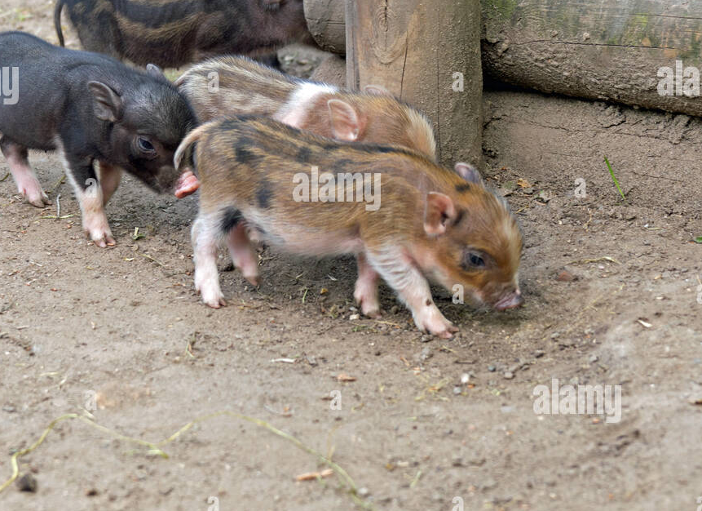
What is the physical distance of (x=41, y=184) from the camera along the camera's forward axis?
6587 millimetres

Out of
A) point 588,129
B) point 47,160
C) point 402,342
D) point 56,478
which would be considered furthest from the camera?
point 47,160

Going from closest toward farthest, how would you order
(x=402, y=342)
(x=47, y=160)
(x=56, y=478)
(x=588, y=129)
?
(x=56, y=478) → (x=402, y=342) → (x=588, y=129) → (x=47, y=160)

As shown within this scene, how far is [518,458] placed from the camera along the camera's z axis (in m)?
4.02

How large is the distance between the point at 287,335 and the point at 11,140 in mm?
2305

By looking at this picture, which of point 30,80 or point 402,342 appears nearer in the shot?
point 402,342

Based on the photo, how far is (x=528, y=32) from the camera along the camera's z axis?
5698 mm

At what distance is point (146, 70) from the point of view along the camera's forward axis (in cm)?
615

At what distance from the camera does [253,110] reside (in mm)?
6071

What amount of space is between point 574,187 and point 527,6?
3.33 feet

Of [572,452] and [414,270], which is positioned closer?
[572,452]

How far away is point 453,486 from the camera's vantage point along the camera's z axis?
389 cm

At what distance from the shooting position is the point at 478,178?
515 centimetres

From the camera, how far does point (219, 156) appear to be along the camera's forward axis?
520 centimetres

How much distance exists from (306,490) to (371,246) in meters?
1.54

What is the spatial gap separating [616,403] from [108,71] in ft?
10.8

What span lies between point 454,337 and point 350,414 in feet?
2.84

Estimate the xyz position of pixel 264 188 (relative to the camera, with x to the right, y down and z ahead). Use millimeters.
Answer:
(-410, -315, 5094)

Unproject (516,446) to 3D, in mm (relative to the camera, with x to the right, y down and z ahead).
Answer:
(625, 718, 4096)

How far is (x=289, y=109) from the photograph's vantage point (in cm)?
592

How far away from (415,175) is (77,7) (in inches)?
134

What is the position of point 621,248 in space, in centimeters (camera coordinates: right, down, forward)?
(135, -4, 538)

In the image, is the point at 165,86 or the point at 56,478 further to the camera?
the point at 165,86
